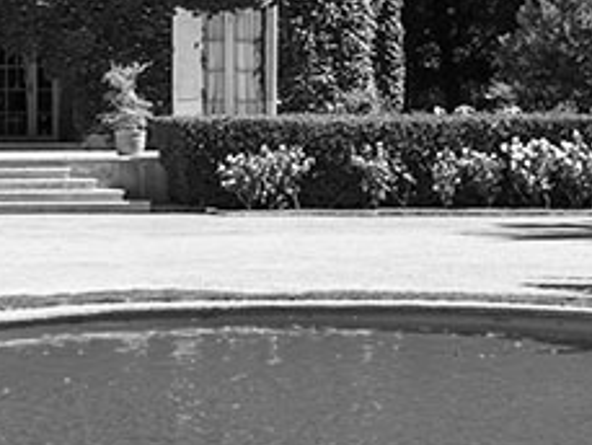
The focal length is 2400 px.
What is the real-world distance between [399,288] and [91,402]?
6.42 meters

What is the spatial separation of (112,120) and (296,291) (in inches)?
595

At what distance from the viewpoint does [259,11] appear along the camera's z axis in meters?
38.2

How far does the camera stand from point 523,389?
1470 cm

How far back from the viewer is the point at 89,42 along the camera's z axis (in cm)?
3735

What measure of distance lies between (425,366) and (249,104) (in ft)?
74.4

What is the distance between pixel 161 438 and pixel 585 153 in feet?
63.6

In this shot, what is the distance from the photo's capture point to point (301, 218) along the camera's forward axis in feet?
98.0

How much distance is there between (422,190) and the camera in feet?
103

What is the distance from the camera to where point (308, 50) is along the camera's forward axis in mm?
38412

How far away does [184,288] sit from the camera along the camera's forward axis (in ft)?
65.5

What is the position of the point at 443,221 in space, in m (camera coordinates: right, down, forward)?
(1.80, -0.02, 29.50)

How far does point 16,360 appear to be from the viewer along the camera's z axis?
1574 cm

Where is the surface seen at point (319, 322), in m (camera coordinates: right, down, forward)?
(0.17, 0.73, 17.77)

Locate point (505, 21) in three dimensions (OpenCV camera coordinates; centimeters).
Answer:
(450, -431, 5180)

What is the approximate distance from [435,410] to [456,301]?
14.7 ft

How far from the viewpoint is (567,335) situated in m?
17.4
